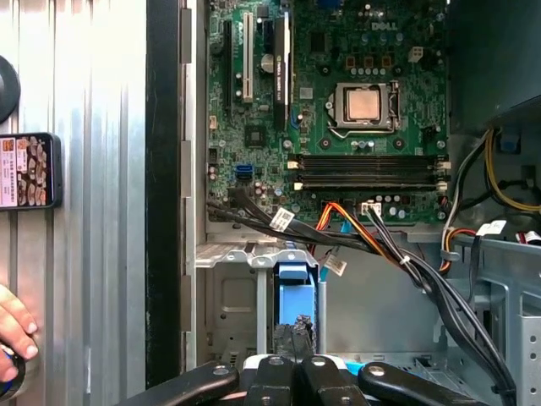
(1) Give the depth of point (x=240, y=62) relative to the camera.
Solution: 13 in
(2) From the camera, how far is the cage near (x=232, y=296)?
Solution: 14 in
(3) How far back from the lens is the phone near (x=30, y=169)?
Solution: 13 in
